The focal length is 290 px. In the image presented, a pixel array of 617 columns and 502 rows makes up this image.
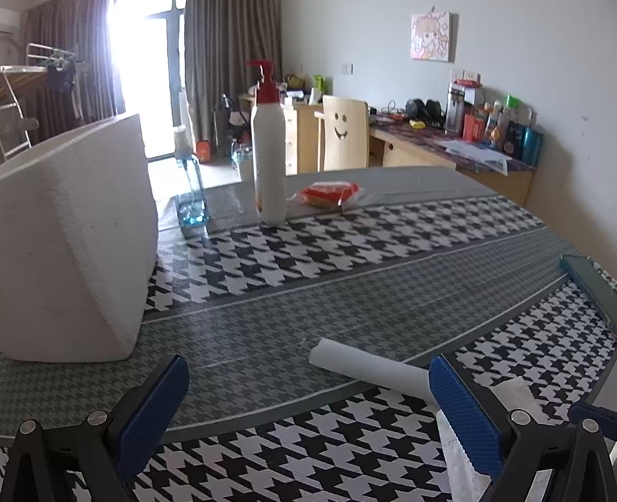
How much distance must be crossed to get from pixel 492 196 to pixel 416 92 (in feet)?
4.052

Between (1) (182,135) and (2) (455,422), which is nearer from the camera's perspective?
(2) (455,422)

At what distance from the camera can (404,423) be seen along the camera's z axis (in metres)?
0.152

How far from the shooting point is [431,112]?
3.814 feet

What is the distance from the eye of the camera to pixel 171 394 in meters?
0.085

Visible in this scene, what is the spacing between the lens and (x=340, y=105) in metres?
1.094

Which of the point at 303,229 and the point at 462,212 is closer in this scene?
the point at 303,229

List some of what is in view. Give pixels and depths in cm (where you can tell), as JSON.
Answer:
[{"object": "dark flat case", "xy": [599, 291]}, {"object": "blue spray bottle", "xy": [190, 196], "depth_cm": 33.9}, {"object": "white foam box", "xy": [55, 248]}, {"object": "red packet", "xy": [329, 194], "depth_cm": 38.7}, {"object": "white pump bottle", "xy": [269, 144], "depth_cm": 30.4}]

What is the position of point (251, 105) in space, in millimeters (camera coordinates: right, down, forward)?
(-583, -1504, 2696)

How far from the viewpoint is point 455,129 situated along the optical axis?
1071 mm

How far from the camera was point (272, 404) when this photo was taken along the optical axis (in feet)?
0.540

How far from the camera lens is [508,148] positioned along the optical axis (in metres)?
0.910

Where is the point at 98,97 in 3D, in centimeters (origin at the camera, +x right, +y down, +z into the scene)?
(-239.4, -181.6, 234.2)

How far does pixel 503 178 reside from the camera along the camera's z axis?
76.0 centimetres

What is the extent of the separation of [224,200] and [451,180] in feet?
1.445

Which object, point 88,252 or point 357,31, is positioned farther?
point 357,31

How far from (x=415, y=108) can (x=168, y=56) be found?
124.89 inches

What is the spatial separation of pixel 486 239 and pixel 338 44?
232.0 cm
